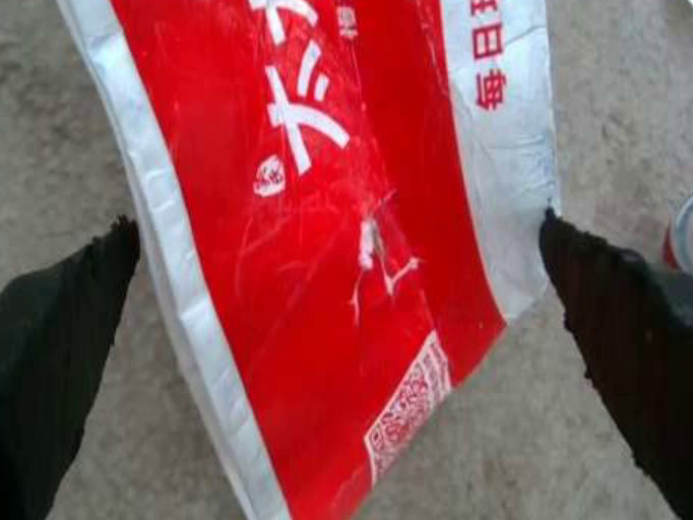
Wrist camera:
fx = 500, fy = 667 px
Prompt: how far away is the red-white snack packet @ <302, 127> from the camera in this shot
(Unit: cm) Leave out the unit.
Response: 12

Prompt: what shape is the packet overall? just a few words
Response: flat and roughly rectangular

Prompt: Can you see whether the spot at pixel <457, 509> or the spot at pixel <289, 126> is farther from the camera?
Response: spot at pixel <457, 509>

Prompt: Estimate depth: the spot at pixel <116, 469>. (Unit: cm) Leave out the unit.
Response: 12

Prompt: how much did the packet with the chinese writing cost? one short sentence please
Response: i can't tell the price from the photo.

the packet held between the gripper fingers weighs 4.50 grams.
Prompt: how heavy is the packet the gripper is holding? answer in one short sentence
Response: it weighs 4.50 grams.

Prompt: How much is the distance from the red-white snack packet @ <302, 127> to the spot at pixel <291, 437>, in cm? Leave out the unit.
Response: 6

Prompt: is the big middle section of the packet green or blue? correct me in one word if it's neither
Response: red

